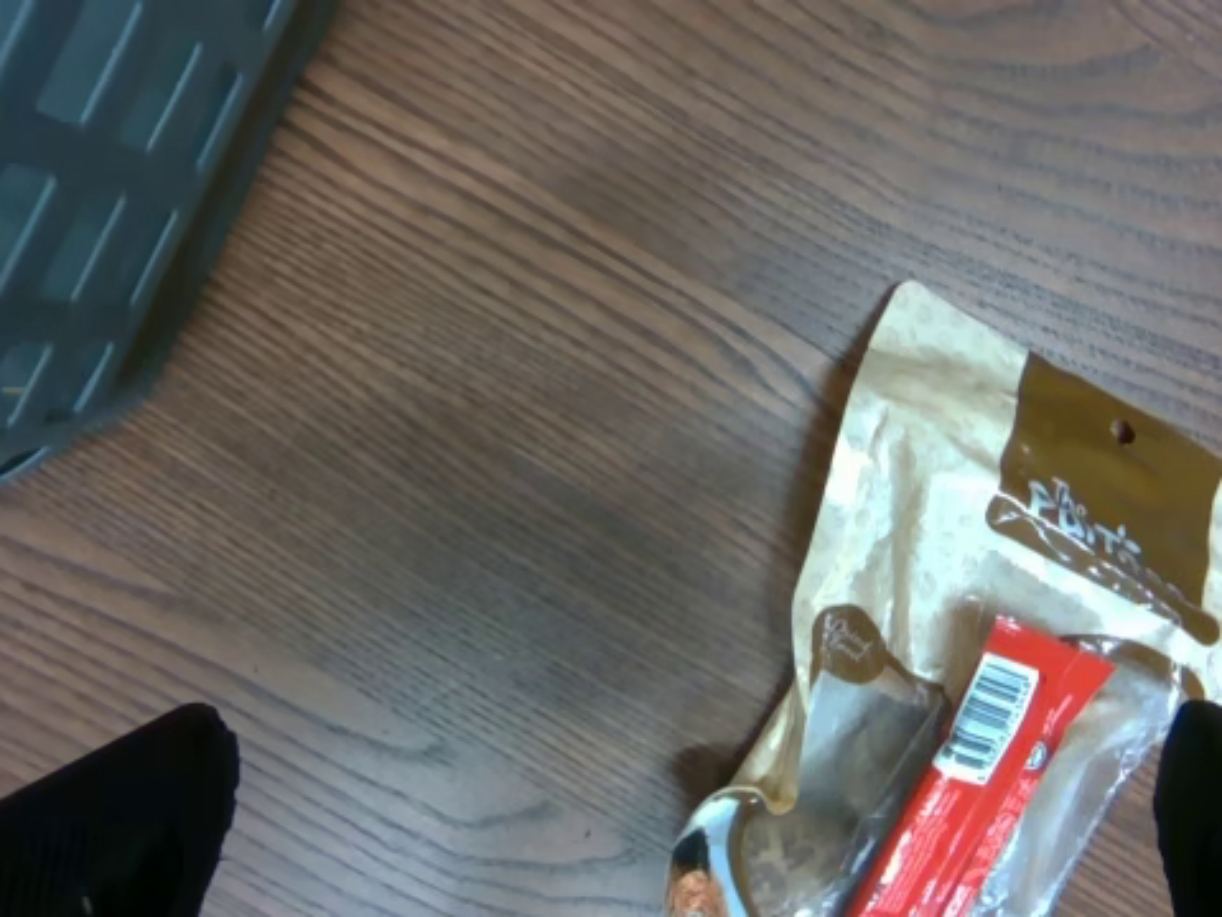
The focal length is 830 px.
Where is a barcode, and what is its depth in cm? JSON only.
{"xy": [1004, 683], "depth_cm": 20.3}
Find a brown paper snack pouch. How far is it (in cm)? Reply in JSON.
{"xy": [1024, 505], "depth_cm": 21.2}
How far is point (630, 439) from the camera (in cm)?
24.8
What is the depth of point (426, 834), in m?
0.261
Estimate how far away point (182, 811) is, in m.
0.082
